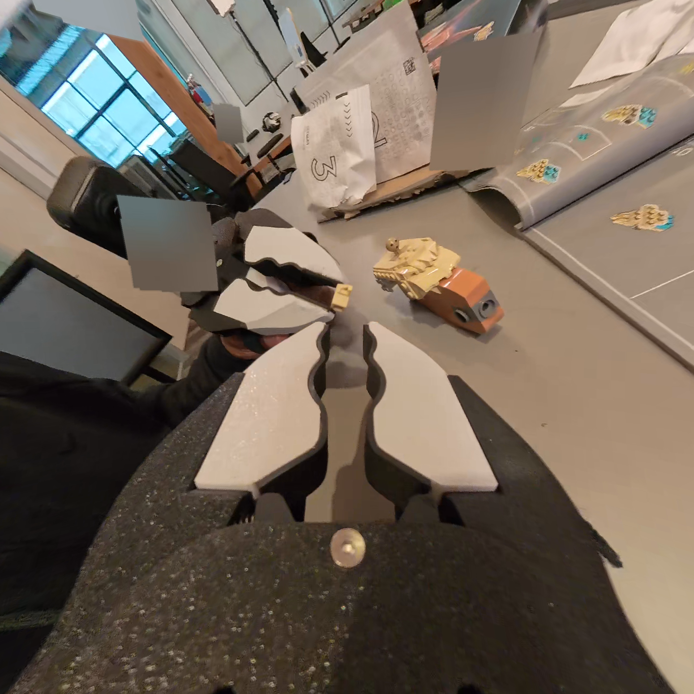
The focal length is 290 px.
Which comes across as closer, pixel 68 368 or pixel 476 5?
pixel 476 5

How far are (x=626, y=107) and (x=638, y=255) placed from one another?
10.7 centimetres

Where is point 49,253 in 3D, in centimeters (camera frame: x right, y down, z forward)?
(-212.5, -66.4, 207.8)

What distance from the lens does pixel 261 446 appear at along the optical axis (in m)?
0.07

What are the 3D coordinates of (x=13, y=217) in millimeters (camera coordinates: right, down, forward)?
(-2292, -888, 2001)

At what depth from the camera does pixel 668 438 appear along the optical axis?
0.13m

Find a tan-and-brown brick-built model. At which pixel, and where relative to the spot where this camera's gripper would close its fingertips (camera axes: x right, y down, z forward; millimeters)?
(439, 285), offset (59, -29, 41)

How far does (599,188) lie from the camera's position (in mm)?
209

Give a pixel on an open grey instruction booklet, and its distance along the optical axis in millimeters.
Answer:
[601,240], 188 millimeters

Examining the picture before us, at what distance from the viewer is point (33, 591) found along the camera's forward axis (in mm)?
191

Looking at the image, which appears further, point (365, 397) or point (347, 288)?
point (365, 397)

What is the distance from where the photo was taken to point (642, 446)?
0.422 feet

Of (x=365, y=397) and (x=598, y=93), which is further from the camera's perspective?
(x=598, y=93)

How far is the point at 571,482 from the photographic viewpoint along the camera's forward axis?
0.443ft

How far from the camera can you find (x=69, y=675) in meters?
0.04

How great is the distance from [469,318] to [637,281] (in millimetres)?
89

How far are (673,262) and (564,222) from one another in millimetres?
71

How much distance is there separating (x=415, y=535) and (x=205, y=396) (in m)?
0.34

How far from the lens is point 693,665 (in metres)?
0.10
